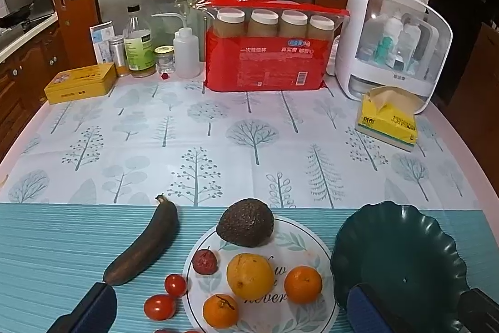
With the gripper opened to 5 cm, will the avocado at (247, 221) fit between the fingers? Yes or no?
No
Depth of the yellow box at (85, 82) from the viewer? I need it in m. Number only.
0.564
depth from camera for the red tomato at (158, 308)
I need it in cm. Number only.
28.7
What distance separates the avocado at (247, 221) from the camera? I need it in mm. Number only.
325
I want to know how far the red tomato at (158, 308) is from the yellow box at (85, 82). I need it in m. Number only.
0.565
